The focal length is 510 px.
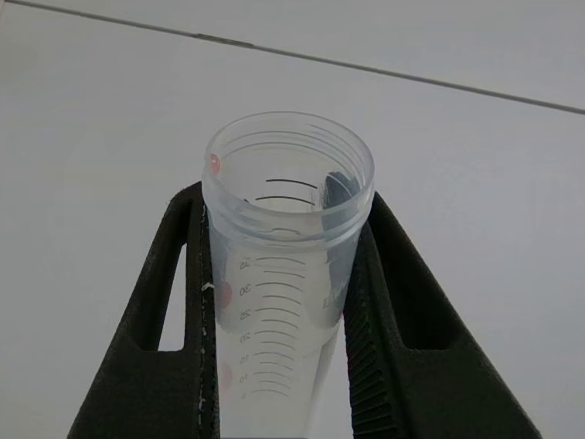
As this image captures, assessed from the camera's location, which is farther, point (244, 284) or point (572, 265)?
point (572, 265)

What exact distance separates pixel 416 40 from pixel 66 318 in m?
0.348

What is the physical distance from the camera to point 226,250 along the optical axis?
0.136 m

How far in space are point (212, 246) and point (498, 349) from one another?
292mm

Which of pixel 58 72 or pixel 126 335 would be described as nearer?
pixel 126 335

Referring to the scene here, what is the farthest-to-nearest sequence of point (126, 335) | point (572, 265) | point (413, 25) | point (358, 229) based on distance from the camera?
1. point (413, 25)
2. point (572, 265)
3. point (358, 229)
4. point (126, 335)

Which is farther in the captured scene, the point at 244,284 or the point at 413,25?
the point at 413,25

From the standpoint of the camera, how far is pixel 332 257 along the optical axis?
13.6 centimetres

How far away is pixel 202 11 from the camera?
39.6 cm

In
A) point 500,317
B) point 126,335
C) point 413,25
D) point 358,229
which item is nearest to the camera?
point 126,335

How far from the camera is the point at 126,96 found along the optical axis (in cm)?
35.9

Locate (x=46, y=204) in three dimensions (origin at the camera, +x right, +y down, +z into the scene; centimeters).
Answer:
(-16.5, -1.0, 32.1)

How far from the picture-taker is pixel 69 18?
1.201 feet

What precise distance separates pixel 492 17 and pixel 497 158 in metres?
0.133

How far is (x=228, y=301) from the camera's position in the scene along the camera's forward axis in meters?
0.145

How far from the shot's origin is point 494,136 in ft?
1.373

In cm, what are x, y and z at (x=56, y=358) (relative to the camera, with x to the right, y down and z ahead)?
(-14.5, 8.6, 29.5)

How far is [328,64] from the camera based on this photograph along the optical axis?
40.8cm

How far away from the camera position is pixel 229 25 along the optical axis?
0.398m

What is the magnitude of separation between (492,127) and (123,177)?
29.0 cm

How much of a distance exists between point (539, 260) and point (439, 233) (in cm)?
7.9

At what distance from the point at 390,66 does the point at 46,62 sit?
0.879 feet

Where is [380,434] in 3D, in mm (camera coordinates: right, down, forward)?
(18, 45, 108)
